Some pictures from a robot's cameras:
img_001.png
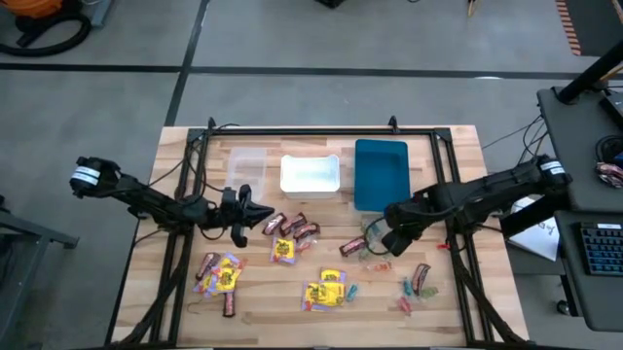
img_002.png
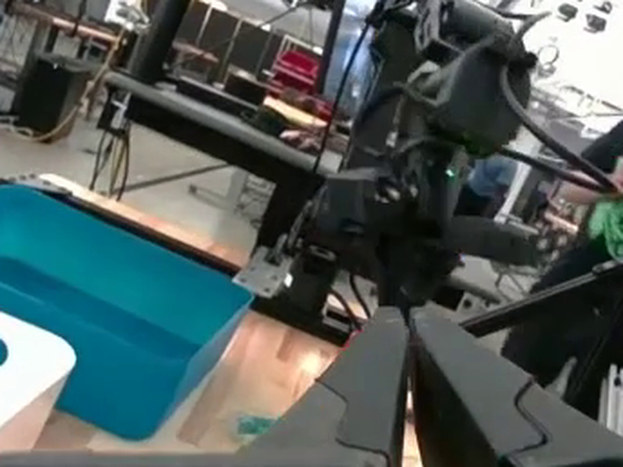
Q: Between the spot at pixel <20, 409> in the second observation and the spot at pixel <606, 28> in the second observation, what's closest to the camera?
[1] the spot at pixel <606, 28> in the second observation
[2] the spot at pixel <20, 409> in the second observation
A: [2] the spot at pixel <20, 409> in the second observation
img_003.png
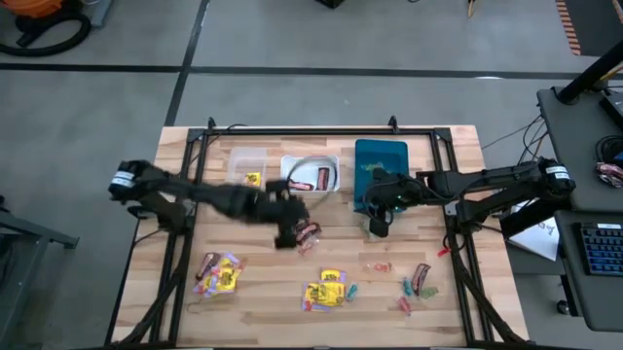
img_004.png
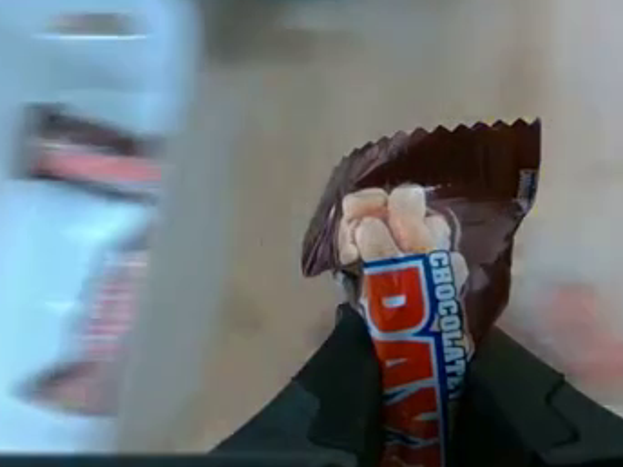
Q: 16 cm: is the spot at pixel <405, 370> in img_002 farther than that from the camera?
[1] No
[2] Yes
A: [1] No
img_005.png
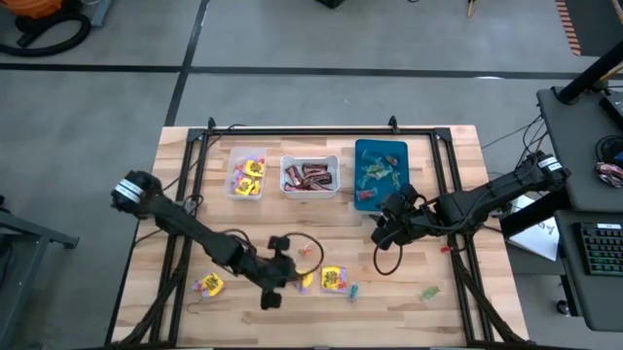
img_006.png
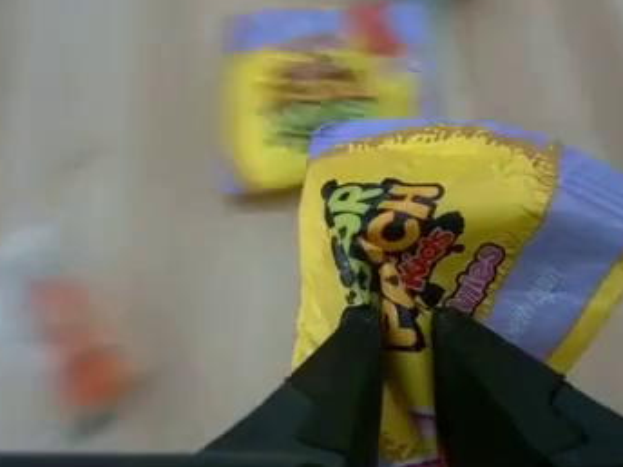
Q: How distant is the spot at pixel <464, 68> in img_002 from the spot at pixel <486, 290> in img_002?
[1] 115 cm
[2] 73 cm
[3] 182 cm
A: [2] 73 cm
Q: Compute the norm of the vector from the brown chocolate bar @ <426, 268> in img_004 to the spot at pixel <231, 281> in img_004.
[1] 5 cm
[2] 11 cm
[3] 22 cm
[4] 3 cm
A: [3] 22 cm
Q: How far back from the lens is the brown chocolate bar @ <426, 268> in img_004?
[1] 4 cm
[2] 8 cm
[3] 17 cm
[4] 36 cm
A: [2] 8 cm
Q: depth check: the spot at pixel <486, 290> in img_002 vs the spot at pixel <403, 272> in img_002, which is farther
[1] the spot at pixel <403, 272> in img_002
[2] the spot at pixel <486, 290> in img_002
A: [2] the spot at pixel <486, 290> in img_002
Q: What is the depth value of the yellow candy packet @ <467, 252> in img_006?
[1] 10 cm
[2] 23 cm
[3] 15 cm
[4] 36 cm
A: [1] 10 cm
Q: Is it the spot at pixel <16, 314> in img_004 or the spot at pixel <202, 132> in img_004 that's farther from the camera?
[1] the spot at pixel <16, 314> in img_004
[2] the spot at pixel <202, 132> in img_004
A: [1] the spot at pixel <16, 314> in img_004
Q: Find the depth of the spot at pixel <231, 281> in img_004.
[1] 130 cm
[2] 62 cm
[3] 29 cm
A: [3] 29 cm
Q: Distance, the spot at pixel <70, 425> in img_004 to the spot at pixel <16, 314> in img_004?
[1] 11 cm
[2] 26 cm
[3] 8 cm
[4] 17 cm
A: [3] 8 cm
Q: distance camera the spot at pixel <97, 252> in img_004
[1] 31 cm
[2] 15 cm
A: [1] 31 cm
